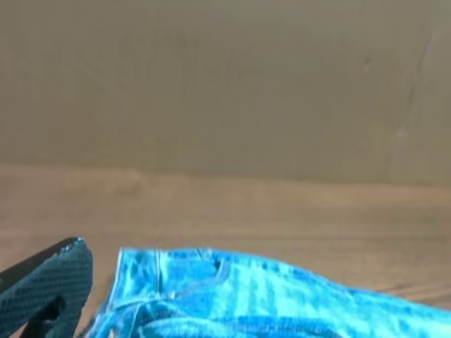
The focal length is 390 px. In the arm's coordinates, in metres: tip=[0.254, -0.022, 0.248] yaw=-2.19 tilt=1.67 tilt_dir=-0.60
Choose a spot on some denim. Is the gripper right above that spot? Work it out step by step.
Denim: pixel (153, 308)
Spot straight below the gripper: below the image
Offset right in the image ≈ -0.061 m
Offset up in the image ≈ 0.143 m
Image right, in the arm's axes = (cos(yaw), sin(yaw)) = (cos(-2.19), sin(-2.19)) = (-0.580, -0.814)
Image up, in the arm's axes = (-sin(yaw), cos(yaw)) = (0.814, -0.580)
Move = offset right × image right + offset up × image up = -0.061 × (-0.580, -0.814) + 0.143 × (0.814, -0.580) = (0.152, -0.033) m
Goal = tip + move = (0.254, -0.022) + (0.152, -0.033) = (0.406, -0.055) m
Length of the move = √(0.152² + (-0.033)²) = 0.156 m
Lined up (within 0.02 m)? 0.156 ≥ 0.02, so no
